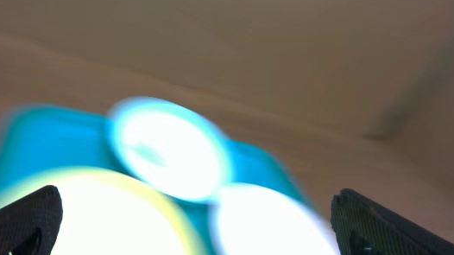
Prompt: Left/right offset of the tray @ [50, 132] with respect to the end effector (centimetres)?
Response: Roughly 18.4cm to the left.

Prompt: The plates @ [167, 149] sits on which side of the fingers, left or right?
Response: Left, judging by the image.

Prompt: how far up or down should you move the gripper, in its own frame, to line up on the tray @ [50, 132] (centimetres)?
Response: It's 11.5cm down.

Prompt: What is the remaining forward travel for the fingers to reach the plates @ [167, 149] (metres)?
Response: The plates @ [167, 149]: 0.266m.

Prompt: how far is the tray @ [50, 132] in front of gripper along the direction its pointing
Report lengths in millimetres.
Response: Something like 225mm.

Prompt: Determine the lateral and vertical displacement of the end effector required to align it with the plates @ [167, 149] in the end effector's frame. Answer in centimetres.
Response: Move 4.5cm to the left and 16.9cm down.

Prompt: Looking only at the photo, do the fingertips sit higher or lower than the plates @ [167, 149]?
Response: The fingertips are lower in the photo.

